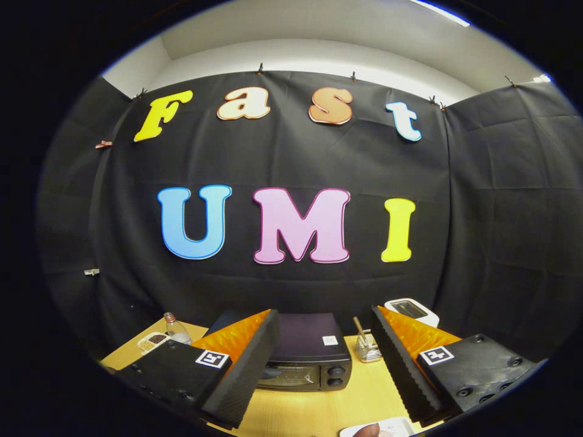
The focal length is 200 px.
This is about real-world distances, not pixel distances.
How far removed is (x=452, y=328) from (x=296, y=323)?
886 millimetres

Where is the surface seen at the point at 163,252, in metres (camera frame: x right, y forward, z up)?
(-0.535, 0.683, -0.149)

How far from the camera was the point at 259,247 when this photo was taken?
27.21 inches

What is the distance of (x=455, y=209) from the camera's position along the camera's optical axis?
701mm

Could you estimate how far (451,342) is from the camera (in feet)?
0.190

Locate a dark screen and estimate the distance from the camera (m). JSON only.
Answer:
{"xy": [412, 311], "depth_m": 0.493}

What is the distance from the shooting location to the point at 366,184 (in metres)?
0.705

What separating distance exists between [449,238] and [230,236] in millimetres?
952

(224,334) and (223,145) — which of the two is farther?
(223,145)

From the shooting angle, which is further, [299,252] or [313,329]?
[299,252]

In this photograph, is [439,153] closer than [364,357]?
No

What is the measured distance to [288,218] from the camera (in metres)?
0.693

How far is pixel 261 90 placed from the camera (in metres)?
0.711

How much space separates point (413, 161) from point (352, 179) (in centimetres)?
31.9

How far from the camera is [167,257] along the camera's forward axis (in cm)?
68.3

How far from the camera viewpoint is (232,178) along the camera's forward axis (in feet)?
2.292

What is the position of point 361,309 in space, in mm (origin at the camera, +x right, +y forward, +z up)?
(268, 690, -422)

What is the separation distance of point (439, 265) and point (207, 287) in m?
1.006
